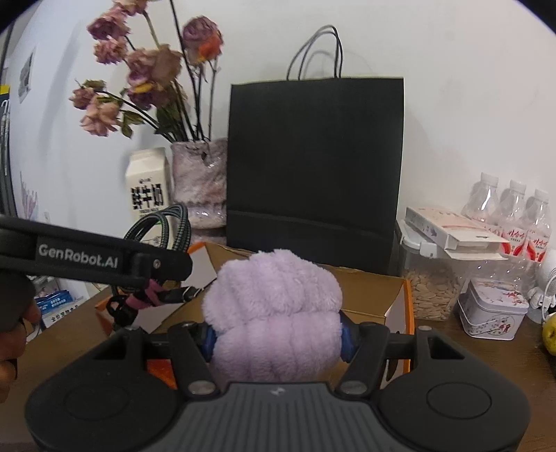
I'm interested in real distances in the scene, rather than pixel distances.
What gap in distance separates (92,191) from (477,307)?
3.437 feet

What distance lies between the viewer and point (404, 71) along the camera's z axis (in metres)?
0.298

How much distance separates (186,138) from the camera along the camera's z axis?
357 mm

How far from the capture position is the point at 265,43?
35.6cm

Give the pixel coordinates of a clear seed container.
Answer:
[431, 291]

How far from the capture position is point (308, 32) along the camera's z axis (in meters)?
0.323

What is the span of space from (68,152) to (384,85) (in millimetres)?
1071

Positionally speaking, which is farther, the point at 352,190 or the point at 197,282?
the point at 197,282

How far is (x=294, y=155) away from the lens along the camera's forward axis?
1.055ft

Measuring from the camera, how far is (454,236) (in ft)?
0.782

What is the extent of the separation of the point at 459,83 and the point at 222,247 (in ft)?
1.565

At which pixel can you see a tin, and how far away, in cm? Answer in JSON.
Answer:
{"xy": [493, 309], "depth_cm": 25.5}

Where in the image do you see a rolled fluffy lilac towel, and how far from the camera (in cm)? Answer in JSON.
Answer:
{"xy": [274, 306], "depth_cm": 9.9}

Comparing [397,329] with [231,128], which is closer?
[397,329]

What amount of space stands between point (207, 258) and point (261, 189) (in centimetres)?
14.9

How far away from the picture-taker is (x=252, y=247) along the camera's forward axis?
0.393 metres

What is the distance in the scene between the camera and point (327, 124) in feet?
0.943

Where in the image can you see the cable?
(174, 222)

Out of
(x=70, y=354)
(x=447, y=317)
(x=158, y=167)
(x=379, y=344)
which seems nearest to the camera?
(x=379, y=344)

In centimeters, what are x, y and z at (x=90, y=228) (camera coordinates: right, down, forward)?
(-71.9, -8.4, 79.0)

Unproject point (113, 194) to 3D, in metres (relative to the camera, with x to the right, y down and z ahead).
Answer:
(-0.502, -0.172, 0.657)
